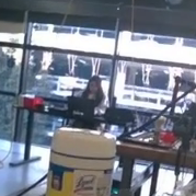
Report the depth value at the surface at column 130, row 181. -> Roughly 206 cm from the viewpoint.
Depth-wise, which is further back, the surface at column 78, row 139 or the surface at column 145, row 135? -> The surface at column 145, row 135, I'd say.
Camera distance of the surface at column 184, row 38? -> Roughly 464 cm from the viewpoint.
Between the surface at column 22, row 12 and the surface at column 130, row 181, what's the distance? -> Looks like 385 cm.
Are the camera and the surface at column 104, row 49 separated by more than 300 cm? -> Yes
